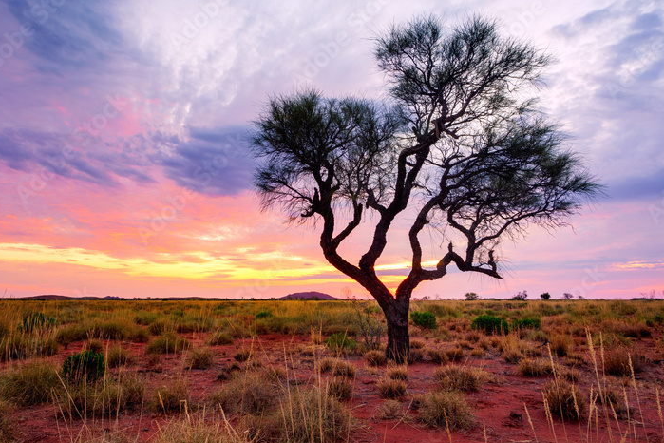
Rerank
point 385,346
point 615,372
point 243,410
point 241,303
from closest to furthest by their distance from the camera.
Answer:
point 243,410 < point 615,372 < point 385,346 < point 241,303

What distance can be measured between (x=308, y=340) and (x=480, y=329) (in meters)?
7.74

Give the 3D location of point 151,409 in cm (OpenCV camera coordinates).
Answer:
(-285, 292, 635)

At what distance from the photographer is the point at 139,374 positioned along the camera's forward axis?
8.47m

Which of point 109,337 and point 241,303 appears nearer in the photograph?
point 109,337

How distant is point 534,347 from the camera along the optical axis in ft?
46.0

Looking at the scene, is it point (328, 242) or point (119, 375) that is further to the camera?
point (328, 242)

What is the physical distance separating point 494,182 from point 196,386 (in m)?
9.35

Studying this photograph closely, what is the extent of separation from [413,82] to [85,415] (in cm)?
1067

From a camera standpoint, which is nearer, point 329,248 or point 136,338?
point 329,248

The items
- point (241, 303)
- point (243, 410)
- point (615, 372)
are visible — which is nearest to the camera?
point (243, 410)

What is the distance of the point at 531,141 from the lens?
37.7 ft

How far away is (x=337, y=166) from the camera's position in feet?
39.2

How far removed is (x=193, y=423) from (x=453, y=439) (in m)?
3.46

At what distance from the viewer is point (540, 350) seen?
44.7ft

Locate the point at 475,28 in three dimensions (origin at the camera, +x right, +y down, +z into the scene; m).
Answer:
(3.82, -5.27, 11.22)

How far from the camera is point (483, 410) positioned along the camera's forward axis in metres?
7.47

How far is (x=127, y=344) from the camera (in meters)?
13.1

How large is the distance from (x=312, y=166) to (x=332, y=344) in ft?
17.5

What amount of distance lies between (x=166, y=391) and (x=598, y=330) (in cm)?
1645

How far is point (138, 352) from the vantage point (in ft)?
38.4

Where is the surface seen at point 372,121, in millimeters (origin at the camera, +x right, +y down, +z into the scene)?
(1134, -2951, 11897)

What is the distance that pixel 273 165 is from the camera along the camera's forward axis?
12268 mm
